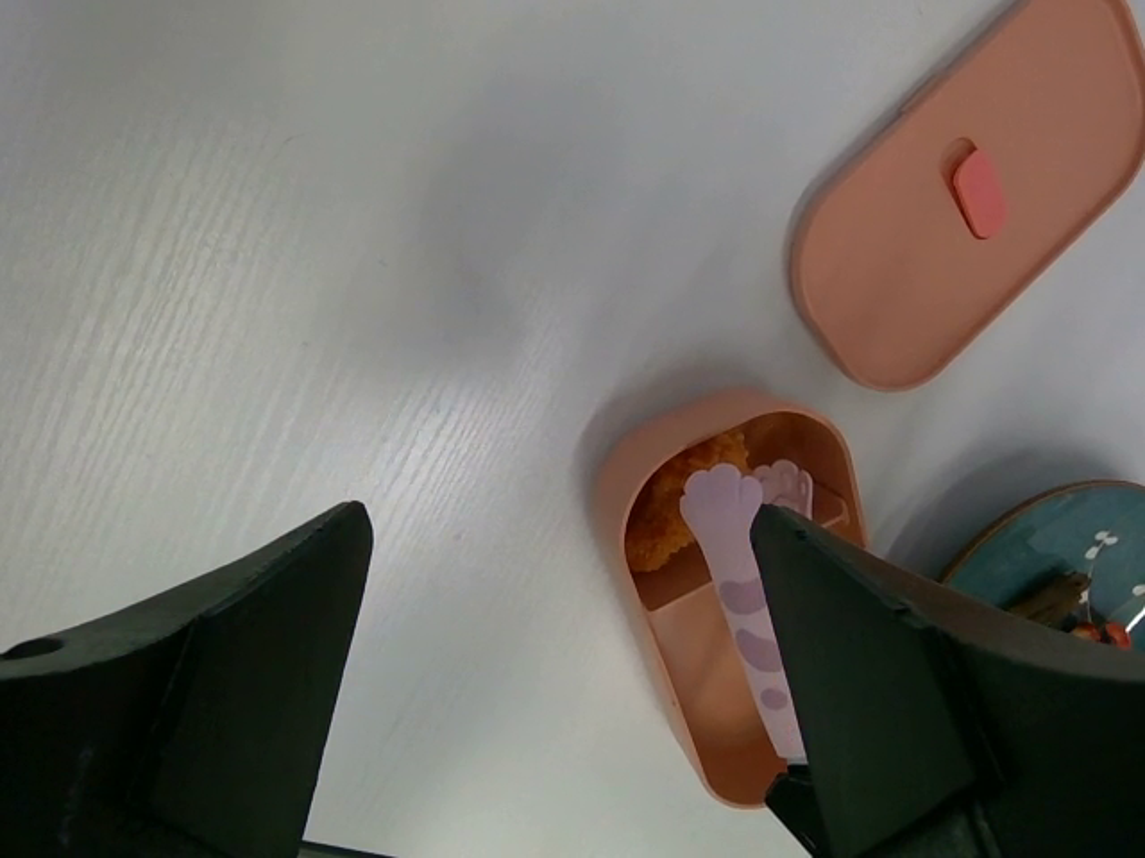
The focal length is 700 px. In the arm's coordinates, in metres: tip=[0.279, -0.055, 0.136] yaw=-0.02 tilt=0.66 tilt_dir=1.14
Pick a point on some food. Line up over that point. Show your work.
Food: at (657, 531)
Going straight down, the gripper lands at: (470, 401)
Offset right in the picture ≈ 0.069 m
Offset up in the picture ≈ -0.052 m
Picture right, in the arm's axes = (cos(yaw), sin(yaw)) = (cos(-0.02), sin(-0.02)) = (1.000, -0.020)
Picture up, in the arm's axes = (-sin(yaw), cos(yaw)) = (0.020, 1.000)
Move = offset right · picture right + offset up · picture up = 0.069 · (1.000, -0.020) + (-0.052) · (0.020, 1.000) = (0.068, -0.053) m
Target = tip + move = (0.279, -0.055) + (0.068, -0.053) = (0.347, -0.108) m
Length of the move = √(0.068² + (-0.053)²) = 0.086 m
Already lined up (within 0.02 m)? 0.086 ≥ 0.02, so no
